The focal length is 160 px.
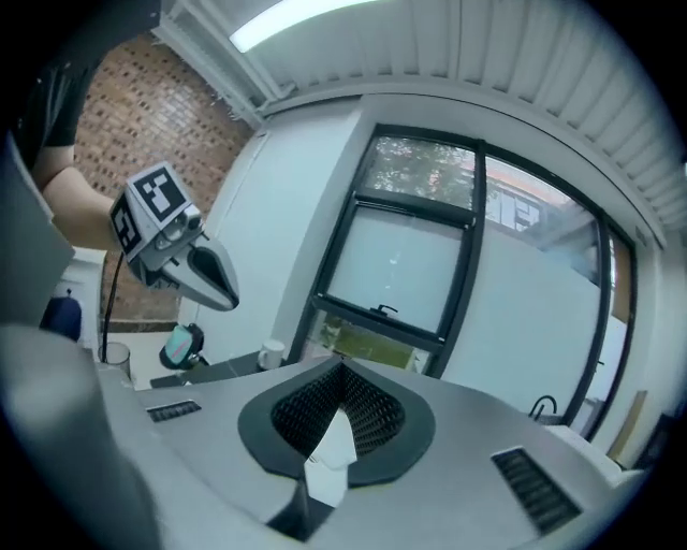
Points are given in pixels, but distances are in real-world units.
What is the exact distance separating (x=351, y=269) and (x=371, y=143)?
1278mm

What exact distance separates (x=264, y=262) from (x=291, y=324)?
0.492m

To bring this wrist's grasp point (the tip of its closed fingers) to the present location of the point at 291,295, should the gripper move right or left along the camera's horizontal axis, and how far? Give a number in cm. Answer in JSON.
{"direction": "left", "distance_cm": 32.1}

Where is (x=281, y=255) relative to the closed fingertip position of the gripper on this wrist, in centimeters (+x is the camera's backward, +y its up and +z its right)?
(-91.5, 18.9, -37.9)

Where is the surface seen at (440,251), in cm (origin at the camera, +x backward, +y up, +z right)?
(-110.8, 18.1, 75.2)

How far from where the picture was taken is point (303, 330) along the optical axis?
1.272m

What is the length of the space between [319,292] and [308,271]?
20.9cm

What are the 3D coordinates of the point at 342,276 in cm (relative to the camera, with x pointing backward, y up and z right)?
(-129.8, -0.6, 1.6)

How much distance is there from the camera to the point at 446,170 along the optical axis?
1141mm

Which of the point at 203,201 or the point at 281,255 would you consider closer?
the point at 281,255

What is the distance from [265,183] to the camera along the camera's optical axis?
1.233 m

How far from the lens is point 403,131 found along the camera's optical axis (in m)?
1.289

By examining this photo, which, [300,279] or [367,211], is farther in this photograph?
[367,211]

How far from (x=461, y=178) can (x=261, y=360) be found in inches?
73.07

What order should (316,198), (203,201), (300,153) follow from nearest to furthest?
(316,198), (300,153), (203,201)

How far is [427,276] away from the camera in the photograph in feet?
3.655

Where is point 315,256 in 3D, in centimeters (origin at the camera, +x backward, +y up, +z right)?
(-117.2, 14.4, -18.9)

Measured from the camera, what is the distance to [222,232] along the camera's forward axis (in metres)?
1.339

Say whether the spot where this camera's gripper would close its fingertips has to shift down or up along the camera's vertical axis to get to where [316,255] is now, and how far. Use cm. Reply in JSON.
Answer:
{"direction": "up", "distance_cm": 20.5}

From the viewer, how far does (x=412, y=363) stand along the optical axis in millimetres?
1062

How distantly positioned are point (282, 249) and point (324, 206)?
412 mm

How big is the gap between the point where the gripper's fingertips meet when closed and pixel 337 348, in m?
1.265

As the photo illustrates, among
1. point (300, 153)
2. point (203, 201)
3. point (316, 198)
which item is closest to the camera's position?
point (316, 198)

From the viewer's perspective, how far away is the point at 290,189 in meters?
1.106

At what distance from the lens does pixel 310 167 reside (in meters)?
1.080

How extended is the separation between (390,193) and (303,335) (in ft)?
4.468

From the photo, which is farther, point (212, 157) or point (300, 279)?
point (212, 157)
